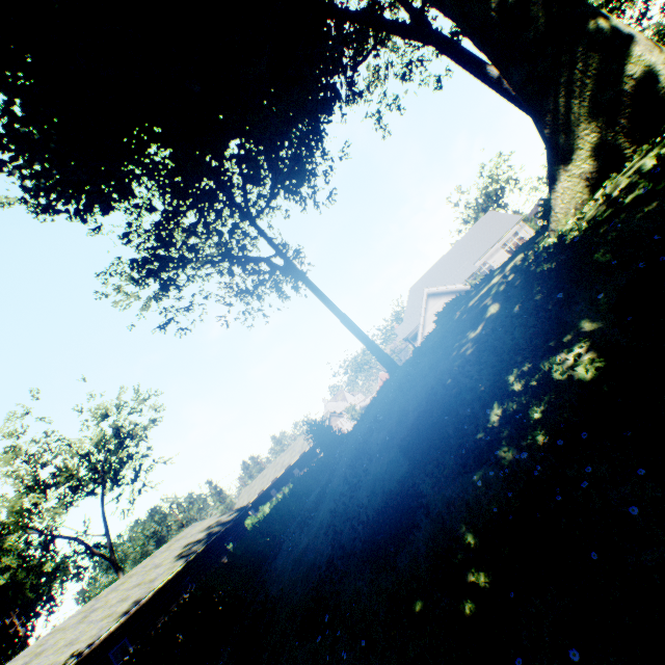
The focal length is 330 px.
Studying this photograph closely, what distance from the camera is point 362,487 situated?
27.9 ft

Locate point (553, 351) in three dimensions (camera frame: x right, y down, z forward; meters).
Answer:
(3.40, 0.30, 5.12)

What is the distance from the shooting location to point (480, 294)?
9258mm

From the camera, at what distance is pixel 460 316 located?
31.6 ft

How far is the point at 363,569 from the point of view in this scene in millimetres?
5957

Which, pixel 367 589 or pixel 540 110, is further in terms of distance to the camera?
pixel 540 110

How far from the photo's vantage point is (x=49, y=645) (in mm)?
17844

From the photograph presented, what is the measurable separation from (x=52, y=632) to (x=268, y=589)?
2006 centimetres

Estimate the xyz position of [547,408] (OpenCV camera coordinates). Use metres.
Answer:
(2.93, 1.04, 4.55)

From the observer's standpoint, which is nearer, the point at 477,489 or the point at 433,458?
the point at 477,489

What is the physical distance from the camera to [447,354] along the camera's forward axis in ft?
28.4

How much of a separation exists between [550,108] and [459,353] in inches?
222

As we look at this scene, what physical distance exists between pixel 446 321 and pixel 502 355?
15.5 ft

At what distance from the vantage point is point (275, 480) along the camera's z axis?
49938mm

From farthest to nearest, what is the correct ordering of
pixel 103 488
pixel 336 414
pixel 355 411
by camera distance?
pixel 355 411 > pixel 336 414 > pixel 103 488

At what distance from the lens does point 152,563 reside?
24641 mm

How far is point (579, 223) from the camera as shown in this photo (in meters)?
6.70

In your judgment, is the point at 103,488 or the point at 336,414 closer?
the point at 103,488

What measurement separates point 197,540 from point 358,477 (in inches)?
908

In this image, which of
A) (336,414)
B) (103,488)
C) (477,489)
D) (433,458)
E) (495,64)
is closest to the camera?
(477,489)

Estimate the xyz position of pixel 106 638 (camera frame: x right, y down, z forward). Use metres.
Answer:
(-11.92, 16.13, 17.53)

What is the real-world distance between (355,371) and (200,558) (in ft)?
140

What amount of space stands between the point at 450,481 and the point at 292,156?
18392 mm
